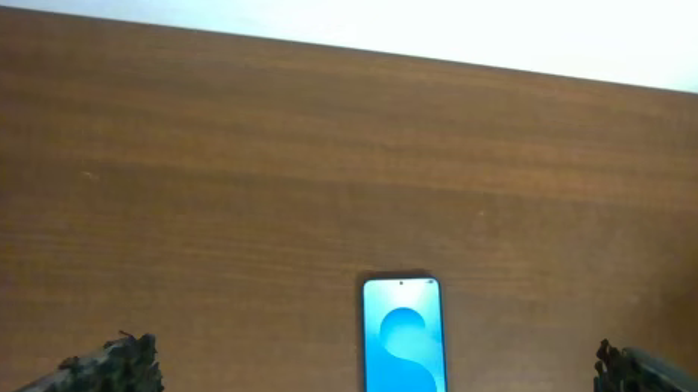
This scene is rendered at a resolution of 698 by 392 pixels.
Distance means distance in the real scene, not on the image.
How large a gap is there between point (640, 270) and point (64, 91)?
1.999 feet

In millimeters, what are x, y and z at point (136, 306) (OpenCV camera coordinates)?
(-186, 97, 440)

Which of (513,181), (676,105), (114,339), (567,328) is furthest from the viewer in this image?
(676,105)

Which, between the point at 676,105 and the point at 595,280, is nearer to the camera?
the point at 595,280

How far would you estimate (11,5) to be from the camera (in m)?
0.501

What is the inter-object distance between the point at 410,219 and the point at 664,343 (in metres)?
0.294

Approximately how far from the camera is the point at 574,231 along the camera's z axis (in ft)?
1.624

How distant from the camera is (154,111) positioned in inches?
19.23

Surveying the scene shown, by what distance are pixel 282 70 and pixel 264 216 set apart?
15.6 cm

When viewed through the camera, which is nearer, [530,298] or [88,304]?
[88,304]

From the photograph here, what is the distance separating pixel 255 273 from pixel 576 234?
12.98 inches

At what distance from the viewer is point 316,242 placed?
0.469 meters

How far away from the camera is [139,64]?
1.639 feet

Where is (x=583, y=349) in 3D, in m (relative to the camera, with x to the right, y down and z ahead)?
(0.234, 0.154, 0.463)

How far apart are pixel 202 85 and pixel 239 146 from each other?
7.5 centimetres

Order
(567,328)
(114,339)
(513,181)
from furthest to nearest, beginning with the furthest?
(513,181)
(567,328)
(114,339)

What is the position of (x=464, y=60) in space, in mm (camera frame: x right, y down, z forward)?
(129, -151, 532)

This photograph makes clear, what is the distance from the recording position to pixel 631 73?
1.731 feet

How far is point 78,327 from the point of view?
0.431 m

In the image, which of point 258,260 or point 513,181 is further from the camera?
point 513,181

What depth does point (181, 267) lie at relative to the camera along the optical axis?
45.2 cm

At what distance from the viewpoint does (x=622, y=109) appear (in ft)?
1.769

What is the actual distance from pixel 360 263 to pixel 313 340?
0.272ft
